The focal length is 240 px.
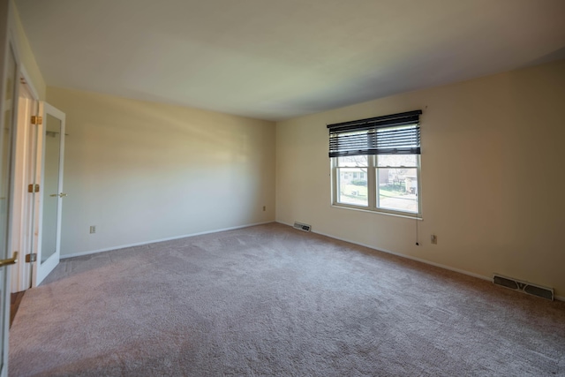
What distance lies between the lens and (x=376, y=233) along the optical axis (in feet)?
13.1

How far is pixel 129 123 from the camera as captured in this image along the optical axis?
4.00 metres

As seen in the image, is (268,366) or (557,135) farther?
(557,135)

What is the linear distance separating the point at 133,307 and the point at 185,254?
4.67 feet

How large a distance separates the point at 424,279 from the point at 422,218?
3.04 feet

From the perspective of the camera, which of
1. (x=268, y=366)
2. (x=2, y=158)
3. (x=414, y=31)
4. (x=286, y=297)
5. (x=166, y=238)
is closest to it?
(x=2, y=158)

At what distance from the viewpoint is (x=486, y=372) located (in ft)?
5.13

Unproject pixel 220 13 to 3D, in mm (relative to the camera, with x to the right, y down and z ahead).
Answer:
(-471, -1324, 1819)

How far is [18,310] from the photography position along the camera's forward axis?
220cm

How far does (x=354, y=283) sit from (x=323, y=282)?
352 millimetres

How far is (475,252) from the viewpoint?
3016 mm

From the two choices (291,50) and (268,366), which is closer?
(268,366)

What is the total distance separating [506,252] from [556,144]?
1257 millimetres

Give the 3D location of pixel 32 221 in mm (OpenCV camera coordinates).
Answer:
(-2835, 370, 2721)

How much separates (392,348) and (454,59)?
2.79 m

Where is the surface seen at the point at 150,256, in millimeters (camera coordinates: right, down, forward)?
(-1978, 1019, 3600)

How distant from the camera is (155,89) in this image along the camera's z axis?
351 cm

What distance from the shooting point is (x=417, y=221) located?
352 cm

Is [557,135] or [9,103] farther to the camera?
[557,135]

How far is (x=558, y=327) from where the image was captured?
2.00 meters

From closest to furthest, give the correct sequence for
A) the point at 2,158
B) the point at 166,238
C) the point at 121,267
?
the point at 2,158
the point at 121,267
the point at 166,238

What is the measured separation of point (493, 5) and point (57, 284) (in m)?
4.79

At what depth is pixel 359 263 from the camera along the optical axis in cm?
338
